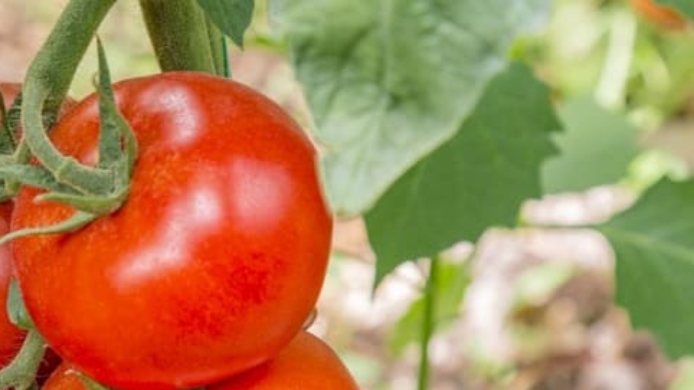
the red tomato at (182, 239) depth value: 46.8 centimeters
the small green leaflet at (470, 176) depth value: 63.2 centimeters
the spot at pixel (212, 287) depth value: 47.0 centimeters
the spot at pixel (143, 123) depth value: 48.4 centimeters
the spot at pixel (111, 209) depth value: 47.4 centimeters
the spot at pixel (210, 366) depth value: 48.4 centimeters
